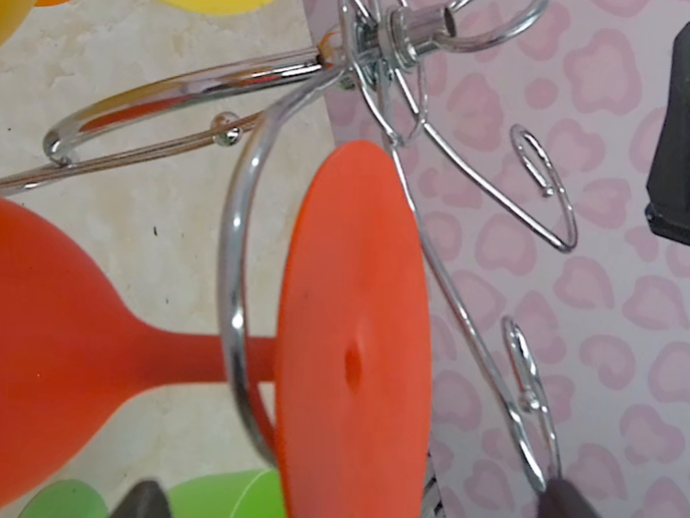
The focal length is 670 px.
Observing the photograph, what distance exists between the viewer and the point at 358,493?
0.389 ft

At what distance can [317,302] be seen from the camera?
0.108 m

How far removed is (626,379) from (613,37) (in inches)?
13.80

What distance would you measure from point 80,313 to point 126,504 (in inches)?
2.32

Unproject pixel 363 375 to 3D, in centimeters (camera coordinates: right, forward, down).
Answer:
(0.3, 12.3, 1.8)

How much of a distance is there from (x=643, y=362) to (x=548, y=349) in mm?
101

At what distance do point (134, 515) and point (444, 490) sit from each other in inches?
33.54

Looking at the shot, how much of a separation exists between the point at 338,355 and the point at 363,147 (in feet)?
0.117

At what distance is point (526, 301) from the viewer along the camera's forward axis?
31.70 inches

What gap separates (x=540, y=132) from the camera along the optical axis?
2.488 ft

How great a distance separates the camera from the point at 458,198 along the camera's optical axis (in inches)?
32.24

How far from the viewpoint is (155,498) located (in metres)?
0.096

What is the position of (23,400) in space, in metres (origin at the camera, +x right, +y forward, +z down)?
(-0.063, 0.138, 0.024)

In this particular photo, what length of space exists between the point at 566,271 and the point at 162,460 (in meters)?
0.477

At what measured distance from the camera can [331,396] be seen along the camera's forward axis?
0.111 metres

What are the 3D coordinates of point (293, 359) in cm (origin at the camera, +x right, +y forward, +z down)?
(-0.7, 10.1, 1.3)

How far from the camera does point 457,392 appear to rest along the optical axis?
2.832 feet

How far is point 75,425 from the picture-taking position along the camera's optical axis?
145 mm
